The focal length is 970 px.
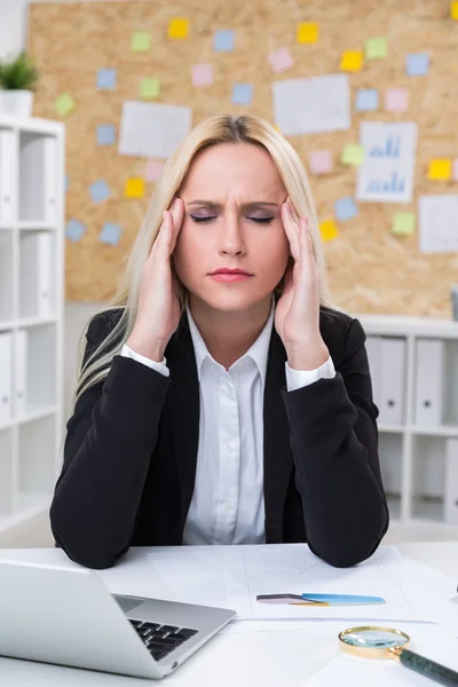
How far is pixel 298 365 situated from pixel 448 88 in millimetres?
2659

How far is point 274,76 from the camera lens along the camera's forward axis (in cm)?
399

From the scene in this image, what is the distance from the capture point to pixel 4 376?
361cm

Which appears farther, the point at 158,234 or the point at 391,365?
the point at 391,365

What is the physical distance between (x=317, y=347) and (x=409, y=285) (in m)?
2.51

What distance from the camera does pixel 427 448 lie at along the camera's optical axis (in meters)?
4.02

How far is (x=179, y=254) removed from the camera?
1.62 metres

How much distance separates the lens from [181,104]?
409 cm

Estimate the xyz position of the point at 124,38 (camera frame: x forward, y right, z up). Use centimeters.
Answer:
(417, -45, 131)

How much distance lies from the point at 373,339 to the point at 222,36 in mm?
1419

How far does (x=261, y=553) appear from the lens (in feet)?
4.76

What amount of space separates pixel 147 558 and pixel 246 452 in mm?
306

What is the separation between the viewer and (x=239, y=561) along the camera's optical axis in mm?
1412

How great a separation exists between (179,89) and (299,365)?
284 cm

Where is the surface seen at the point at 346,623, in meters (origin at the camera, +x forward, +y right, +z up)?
(1.16, 0.14, -0.34)

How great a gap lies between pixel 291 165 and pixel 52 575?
2.99ft

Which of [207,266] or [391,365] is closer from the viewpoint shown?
[207,266]

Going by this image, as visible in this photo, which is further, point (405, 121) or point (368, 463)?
point (405, 121)

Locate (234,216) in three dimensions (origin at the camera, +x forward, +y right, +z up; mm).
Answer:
(1550, 8, 202)

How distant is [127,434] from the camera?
1.41 metres

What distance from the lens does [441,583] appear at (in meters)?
1.33
